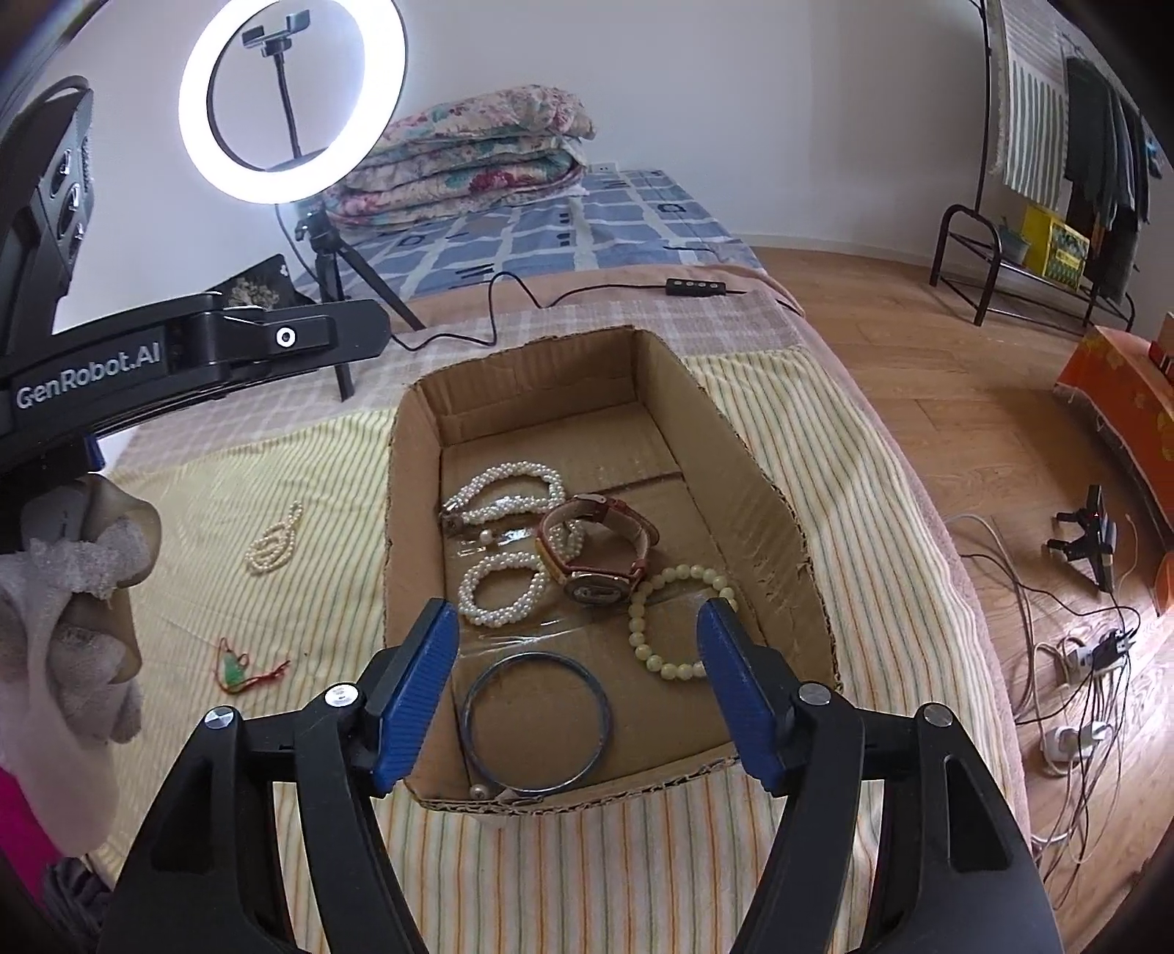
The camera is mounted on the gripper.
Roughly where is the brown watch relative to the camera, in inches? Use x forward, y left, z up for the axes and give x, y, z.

8.3, -0.2, -1.8

